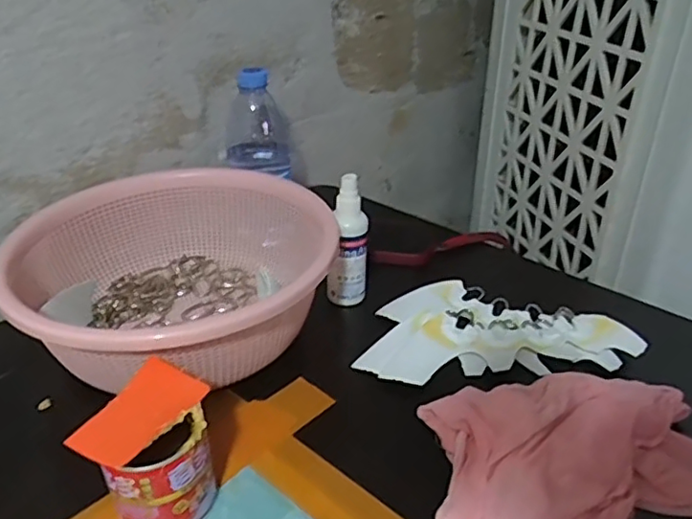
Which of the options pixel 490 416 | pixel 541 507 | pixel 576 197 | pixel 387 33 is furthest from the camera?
pixel 387 33

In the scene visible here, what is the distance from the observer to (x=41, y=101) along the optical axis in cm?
54.4

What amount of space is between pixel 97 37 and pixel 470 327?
0.446 m

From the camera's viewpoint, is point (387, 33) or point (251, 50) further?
point (387, 33)

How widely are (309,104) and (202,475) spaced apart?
0.559 metres

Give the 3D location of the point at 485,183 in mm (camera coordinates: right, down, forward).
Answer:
(239, -130, 1028)

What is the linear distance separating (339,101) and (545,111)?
0.285 m

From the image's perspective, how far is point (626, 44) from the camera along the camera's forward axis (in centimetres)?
67.1

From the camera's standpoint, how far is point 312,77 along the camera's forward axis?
79.8 cm

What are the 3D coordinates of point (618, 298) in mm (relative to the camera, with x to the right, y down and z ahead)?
(277, 39, 612)

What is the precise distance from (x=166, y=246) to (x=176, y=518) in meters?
0.331

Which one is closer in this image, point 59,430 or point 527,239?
point 59,430

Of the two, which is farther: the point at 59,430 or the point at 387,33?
the point at 387,33

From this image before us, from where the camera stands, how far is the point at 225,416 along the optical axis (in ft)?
1.529

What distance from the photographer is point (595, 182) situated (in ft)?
2.450

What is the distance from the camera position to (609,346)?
51.4 cm

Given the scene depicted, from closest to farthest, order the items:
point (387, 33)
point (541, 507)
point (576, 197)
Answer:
1. point (541, 507)
2. point (576, 197)
3. point (387, 33)

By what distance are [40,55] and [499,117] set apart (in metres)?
0.674

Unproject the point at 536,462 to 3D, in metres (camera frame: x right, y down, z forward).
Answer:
(0.126, 0.135, 0.399)

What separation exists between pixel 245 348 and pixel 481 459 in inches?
7.37

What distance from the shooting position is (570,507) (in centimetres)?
38.6

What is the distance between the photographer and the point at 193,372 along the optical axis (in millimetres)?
435

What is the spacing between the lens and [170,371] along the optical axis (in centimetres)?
40.5
